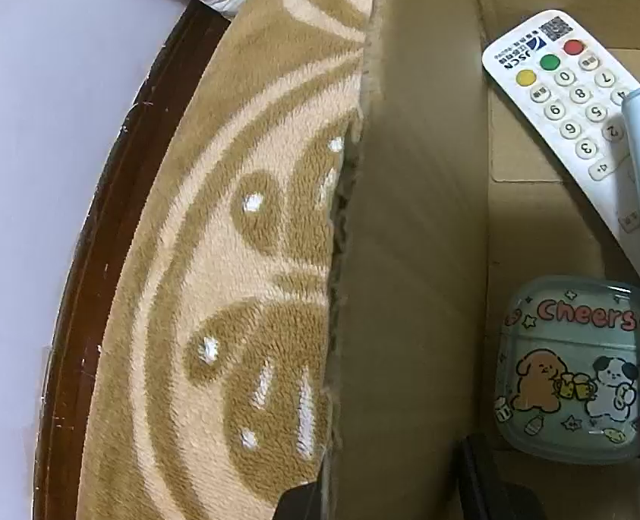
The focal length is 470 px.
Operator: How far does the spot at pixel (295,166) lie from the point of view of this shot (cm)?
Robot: I'd estimate 23.5 cm.
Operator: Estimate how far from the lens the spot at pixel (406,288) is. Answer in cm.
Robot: That's 8.3 cm.
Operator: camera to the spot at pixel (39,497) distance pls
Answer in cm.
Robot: The depth is 83.9 cm.
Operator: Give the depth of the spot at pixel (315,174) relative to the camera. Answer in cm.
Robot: Looks like 22.7 cm.
